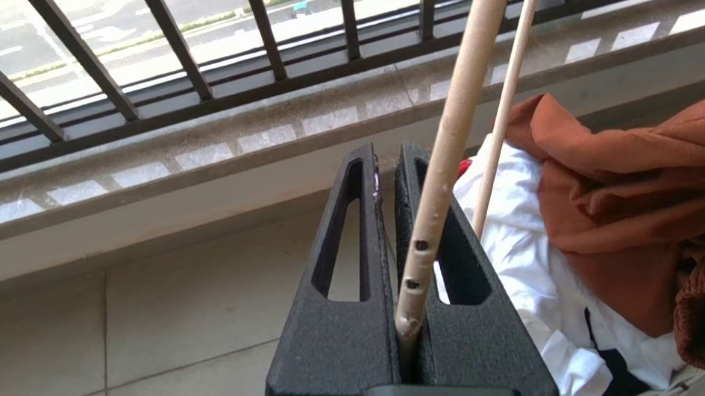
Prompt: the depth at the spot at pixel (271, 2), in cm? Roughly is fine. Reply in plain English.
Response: The distance from the camera to the spot at pixel (271, 2) is 71 cm.

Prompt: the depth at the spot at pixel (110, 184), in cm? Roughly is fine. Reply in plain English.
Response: The distance from the camera to the spot at pixel (110, 184) is 80 cm.

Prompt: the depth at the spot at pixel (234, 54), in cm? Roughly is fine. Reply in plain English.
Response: The distance from the camera to the spot at pixel (234, 54) is 81 cm.

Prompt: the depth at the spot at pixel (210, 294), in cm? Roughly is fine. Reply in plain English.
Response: The distance from the camera to the spot at pixel (210, 294) is 98 cm.

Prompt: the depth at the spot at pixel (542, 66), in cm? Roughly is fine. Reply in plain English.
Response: The distance from the camera to the spot at pixel (542, 66) is 83 cm.

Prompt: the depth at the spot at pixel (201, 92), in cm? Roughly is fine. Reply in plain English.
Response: The distance from the camera to the spot at pixel (201, 92) is 77 cm.

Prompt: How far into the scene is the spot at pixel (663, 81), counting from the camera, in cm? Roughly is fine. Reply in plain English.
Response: The depth of the spot at pixel (663, 81) is 98 cm.

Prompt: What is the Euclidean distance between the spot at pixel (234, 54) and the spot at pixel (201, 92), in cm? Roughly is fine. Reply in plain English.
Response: Straight-line distance, the spot at pixel (234, 54) to the spot at pixel (201, 92): 9 cm.

